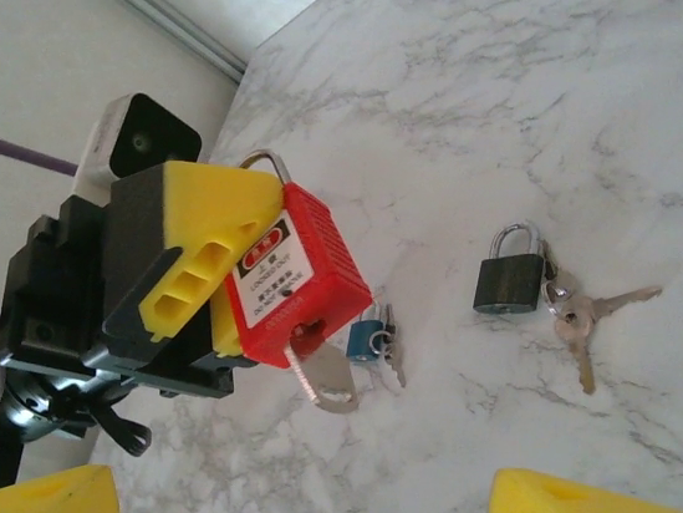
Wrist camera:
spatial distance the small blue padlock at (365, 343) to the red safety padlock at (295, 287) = 18.1 cm
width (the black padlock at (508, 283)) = 3.2 cm
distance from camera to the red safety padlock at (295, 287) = 13.9 cm
